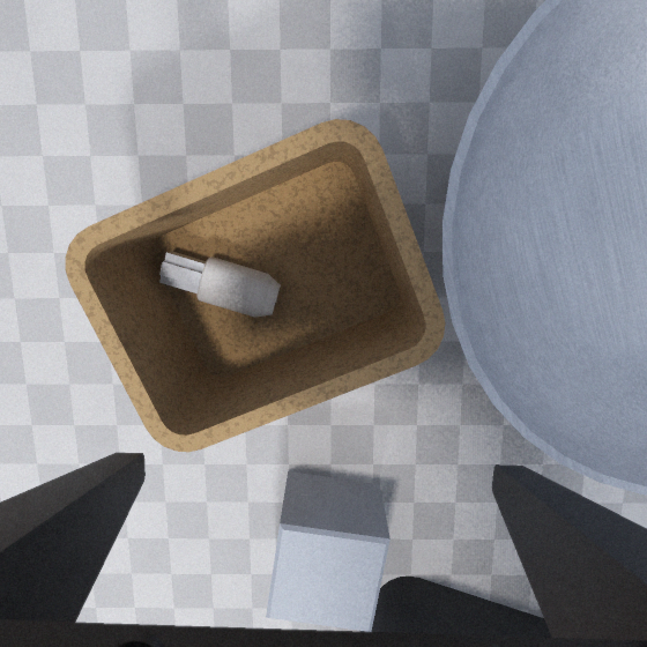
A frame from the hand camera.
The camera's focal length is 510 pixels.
Question: Can you tell how far the plug at (222, 283) is from the camera? No need to be exact. Tell me briefly.
Answer: Somewhere near 19 cm.

Question: I need the actual distance from the plug at (222, 283) to the bin at (283, 236), not the on-screen one. No need to be exact. Tell me briefly.
Answer: Just about 3 cm.

Question: At what distance from the camera does the spot at (507, 607) appear? No need to be exact. Tell me briefly.
Answer: It's 23 cm away.

Question: Please compute the straight-line distance between the block at (329, 552) and the spot at (223, 233). No need to be exact. Tell me briefly.
Answer: Estimated: 12 cm.

Question: Kindly provide the distance between the spot at (562, 229) and the spot at (507, 404). No need to be exact. Tell me briefly.
Answer: Roughly 7 cm.

Question: what's the real distance the spot at (352, 566) to the spot at (586, 39)
No need to be exact. Tell me briefly.
Answer: Roughly 19 cm in a straight line.

